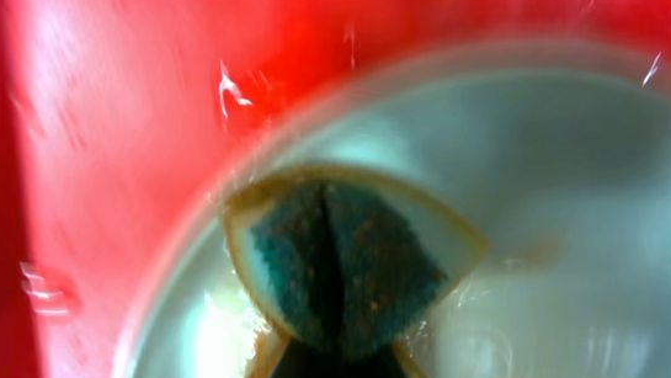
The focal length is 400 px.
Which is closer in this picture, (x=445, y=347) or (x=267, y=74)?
(x=267, y=74)

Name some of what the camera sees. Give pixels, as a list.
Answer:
- sponge (341, 267)

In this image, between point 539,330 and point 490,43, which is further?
point 539,330

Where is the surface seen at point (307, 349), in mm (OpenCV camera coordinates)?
(-5, 30, 74)

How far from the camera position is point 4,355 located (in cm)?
9.6

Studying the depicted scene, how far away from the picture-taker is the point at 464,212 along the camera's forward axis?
10.6 centimetres

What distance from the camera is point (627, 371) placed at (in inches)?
4.93

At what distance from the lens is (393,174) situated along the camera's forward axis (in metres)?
0.100

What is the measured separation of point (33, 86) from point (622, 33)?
0.141 meters

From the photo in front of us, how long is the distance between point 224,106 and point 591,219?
4.07 inches

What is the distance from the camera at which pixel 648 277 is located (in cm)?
11.9

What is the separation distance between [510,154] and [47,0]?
110 mm

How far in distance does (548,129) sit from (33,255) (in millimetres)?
130

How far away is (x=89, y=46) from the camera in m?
0.085

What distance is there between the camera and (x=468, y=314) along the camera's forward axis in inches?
4.47

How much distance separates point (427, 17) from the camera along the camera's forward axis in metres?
0.094

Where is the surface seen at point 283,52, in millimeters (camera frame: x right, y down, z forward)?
(-12, -31, 91)
